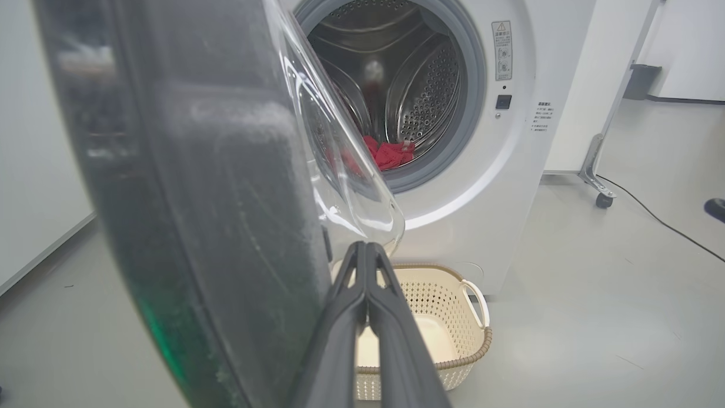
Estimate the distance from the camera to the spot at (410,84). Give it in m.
0.674 m.
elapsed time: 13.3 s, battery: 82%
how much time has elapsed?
13.3 seconds have elapsed.
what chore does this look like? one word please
laundry
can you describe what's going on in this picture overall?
a white front-loading washing machine stands open on a pale grey floor, with some red fabric inside its metal drum. a cream basket with holes in its sides sits on the floor in front of it, and the gripper reaches in from the bottom of the view. part of the open door takes up much of the left side.
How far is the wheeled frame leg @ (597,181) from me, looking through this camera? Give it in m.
1.082 m.
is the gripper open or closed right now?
the gripper looks closed, with its finger tips together.
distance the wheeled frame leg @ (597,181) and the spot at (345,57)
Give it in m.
1.039 m.
